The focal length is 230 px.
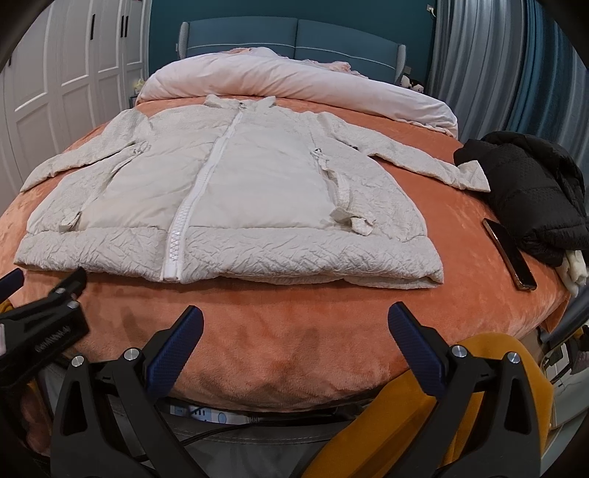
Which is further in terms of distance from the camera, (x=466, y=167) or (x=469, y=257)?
(x=466, y=167)

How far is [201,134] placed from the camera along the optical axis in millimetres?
325

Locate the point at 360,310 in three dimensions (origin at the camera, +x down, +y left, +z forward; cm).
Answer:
(6.2, -5.8, 18.6)

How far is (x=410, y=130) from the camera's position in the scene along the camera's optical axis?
0.783 meters

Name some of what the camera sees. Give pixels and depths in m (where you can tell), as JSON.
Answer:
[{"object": "phone", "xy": [510, 253]}, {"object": "black jacket", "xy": [530, 191]}, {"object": "pink duvet", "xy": [295, 85], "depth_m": 0.836}, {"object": "yellow chair", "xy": [392, 423]}]

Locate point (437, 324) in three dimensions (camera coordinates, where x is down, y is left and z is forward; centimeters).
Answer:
(8.3, -14.0, 17.7)

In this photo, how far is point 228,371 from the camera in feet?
0.454

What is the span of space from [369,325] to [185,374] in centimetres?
15.2

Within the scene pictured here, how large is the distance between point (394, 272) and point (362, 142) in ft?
1.217

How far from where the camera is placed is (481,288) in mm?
211

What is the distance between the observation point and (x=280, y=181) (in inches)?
9.07

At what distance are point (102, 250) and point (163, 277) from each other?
6.0cm

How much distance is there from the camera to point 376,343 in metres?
0.164

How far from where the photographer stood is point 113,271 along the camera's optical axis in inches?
5.36

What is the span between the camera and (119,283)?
0.168m

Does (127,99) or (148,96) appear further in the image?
(127,99)

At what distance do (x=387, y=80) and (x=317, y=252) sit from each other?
2071 mm

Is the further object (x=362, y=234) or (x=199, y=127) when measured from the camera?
(x=199, y=127)
